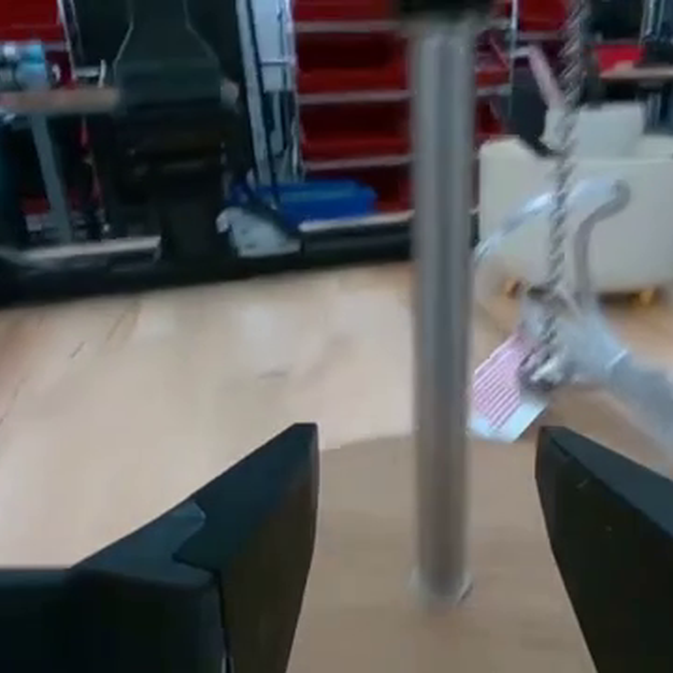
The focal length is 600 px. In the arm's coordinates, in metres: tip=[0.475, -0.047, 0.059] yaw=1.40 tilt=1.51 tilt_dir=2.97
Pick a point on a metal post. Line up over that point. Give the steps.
Metal post: pixel (442, 30)
Where the gripper would land: (437, 630)
Error right in the picture: about 0.003 m
Error up in the picture: about 0.011 m
Picture right, in the arm's axes = (cos(yaw), sin(yaw)) = (cos(1.40), sin(1.40)) = (0.170, 0.985)
Picture up, in the arm's axes = (-sin(yaw), cos(yaw)) = (-0.985, 0.170)
Move = error right * picture right + error up * picture up = 0.003 * (0.170, 0.985) + 0.011 * (-0.985, 0.170) = (-0.010, 0.005) m
Goal = tip + move = (0.475, -0.047) + (-0.010, 0.005) = (0.465, -0.042) m
Length of the move = sqrt((-0.010)^2 + 0.005^2) = 0.011 m
Lined up to begin with (within 0.02 m)? 0.011 < 0.02, so yes
